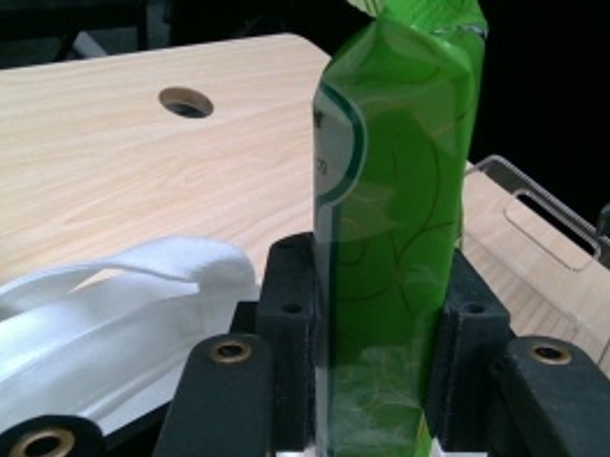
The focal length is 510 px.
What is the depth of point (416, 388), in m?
0.09
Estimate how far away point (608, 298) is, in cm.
49.1
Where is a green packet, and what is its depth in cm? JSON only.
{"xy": [400, 80], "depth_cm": 6.9}
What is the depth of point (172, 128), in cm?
42.9
